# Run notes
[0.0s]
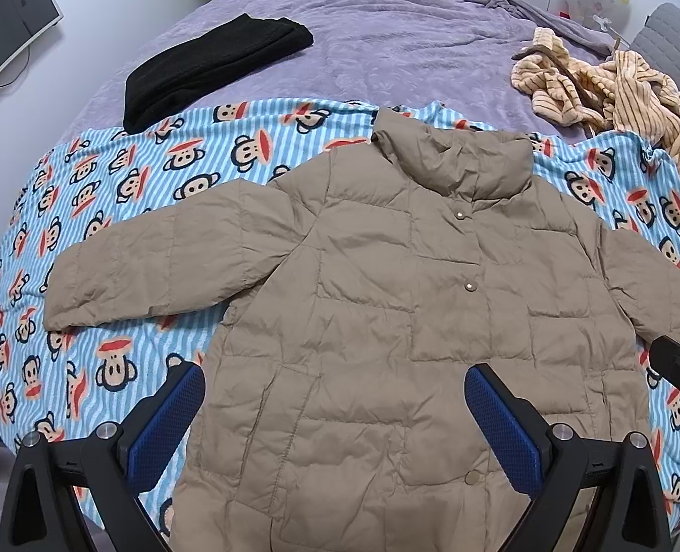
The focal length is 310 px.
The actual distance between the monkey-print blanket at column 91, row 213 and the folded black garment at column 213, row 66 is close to 38.7 centimetres.
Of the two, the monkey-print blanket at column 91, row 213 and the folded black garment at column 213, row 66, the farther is the folded black garment.
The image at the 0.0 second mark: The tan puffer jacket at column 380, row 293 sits 32.4 centimetres from the camera.
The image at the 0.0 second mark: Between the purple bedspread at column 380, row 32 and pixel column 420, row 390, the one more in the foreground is pixel column 420, row 390.
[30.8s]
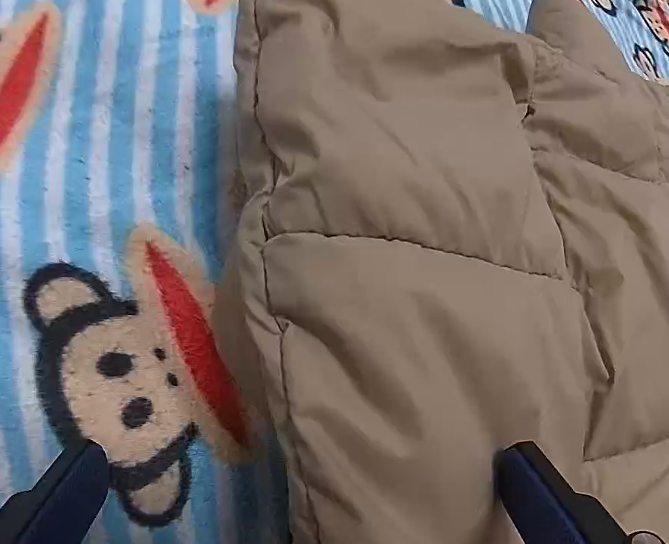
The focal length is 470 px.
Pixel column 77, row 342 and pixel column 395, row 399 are 8.9 centimetres apart.
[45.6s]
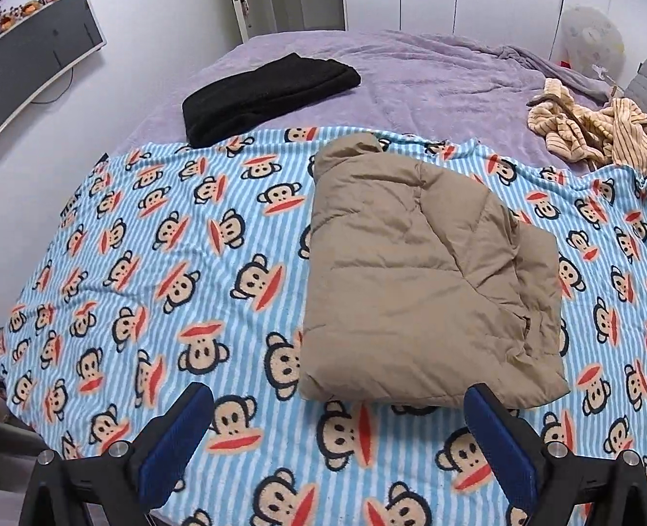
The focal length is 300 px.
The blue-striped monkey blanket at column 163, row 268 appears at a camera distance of 44.1 centimetres.
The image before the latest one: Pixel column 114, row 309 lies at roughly 12.4 centimetres from the camera.
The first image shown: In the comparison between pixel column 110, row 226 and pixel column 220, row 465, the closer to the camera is pixel column 220, row 465.
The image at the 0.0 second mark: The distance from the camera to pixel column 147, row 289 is 32.8 centimetres.
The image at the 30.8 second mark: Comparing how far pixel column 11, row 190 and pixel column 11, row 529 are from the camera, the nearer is pixel column 11, row 529.
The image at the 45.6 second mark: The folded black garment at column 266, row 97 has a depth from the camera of 63.8 centimetres.
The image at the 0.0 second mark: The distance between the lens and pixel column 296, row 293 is 32.1 centimetres.
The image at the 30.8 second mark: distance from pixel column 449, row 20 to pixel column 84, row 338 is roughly 14.8 centimetres
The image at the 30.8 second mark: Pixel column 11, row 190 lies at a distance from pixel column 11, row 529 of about 9.7 centimetres.
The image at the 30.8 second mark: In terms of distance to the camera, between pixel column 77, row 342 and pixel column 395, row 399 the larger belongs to pixel column 77, row 342.
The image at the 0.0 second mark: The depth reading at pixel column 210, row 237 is 34.4 centimetres.
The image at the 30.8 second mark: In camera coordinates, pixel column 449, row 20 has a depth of 13.2 centimetres.
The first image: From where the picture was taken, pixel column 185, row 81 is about 49.8 centimetres away.
